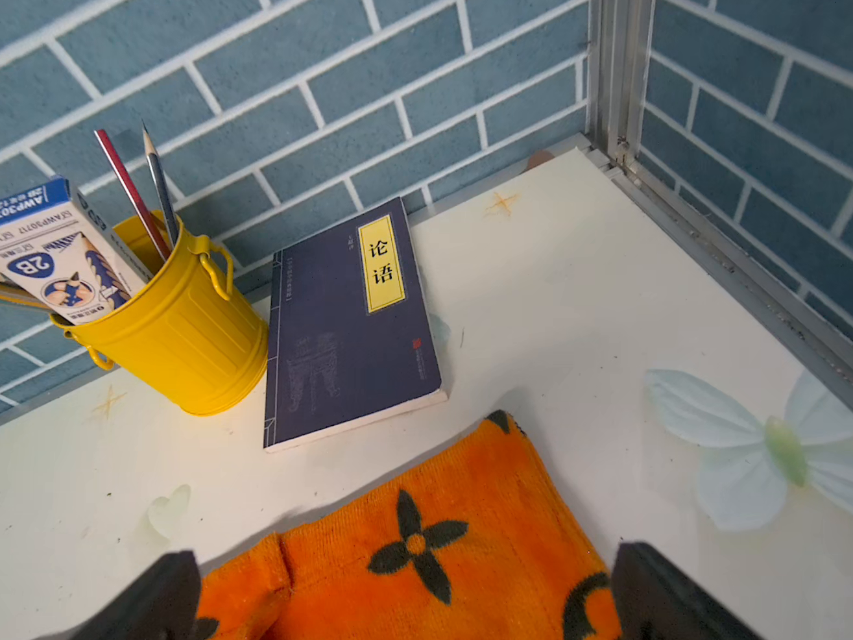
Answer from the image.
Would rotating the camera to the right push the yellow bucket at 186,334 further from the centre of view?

Yes

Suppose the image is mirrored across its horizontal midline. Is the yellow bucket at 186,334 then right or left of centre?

Left

